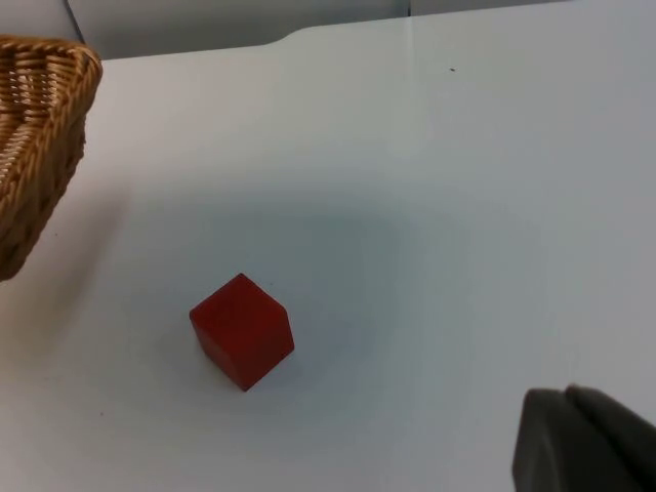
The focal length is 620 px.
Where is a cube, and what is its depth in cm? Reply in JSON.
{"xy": [243, 330], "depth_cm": 41.0}
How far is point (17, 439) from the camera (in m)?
0.431
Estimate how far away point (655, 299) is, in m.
0.461
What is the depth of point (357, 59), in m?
0.696
